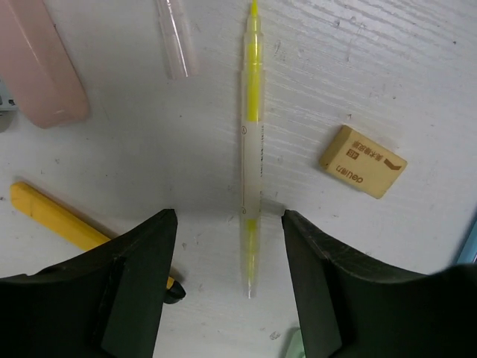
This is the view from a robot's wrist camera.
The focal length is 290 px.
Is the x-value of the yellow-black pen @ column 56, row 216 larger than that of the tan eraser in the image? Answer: No.
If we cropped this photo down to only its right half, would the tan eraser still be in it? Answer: Yes.
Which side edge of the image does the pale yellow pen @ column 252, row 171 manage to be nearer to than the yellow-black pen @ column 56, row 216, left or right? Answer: Right.
